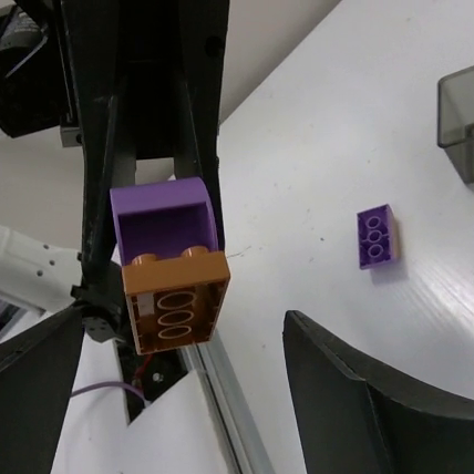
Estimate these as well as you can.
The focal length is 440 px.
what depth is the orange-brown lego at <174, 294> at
13.5 centimetres.

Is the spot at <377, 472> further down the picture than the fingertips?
Yes.

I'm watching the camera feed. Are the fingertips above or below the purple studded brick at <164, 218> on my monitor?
Below.

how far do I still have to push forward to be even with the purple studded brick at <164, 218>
2.3 centimetres.

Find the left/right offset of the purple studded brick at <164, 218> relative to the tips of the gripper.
Left by 0.5 centimetres.

